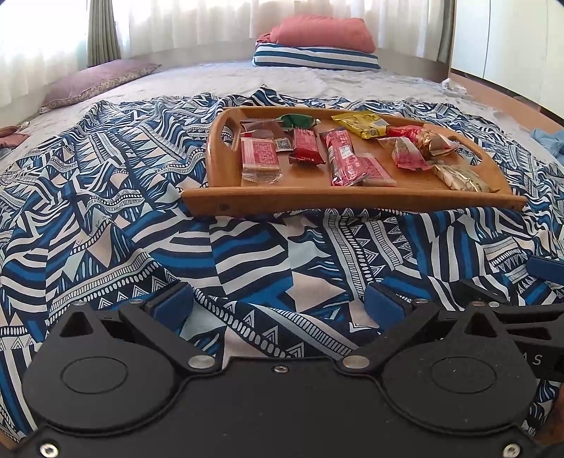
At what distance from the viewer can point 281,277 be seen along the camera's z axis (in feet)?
0.524

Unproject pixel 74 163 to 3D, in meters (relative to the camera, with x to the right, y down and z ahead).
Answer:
(-0.310, -0.088, 0.299)

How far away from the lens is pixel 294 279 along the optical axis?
0.158 m

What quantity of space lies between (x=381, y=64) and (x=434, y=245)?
66.64 inches

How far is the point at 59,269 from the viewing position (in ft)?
0.476

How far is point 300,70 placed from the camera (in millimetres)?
967

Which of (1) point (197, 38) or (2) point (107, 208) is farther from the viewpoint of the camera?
(1) point (197, 38)

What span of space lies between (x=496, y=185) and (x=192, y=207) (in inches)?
13.60

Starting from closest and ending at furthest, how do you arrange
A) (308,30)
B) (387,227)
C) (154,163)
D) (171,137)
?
(387,227)
(154,163)
(171,137)
(308,30)

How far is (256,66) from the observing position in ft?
3.572

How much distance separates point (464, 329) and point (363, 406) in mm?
45

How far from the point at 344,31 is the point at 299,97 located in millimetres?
912

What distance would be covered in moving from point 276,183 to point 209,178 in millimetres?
61

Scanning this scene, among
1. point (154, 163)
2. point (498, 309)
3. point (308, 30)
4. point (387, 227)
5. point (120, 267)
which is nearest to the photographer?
point (498, 309)

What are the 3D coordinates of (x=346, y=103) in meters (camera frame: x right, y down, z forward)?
(0.136, -0.246, 0.493)

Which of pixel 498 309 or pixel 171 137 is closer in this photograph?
pixel 498 309

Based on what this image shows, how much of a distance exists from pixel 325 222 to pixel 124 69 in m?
1.533

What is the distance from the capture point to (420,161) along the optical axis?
26.5cm

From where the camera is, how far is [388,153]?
30.1cm

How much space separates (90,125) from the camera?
1.441 feet

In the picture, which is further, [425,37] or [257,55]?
[425,37]

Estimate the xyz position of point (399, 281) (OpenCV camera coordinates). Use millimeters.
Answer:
(79, 39, 160)

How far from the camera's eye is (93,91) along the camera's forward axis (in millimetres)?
885
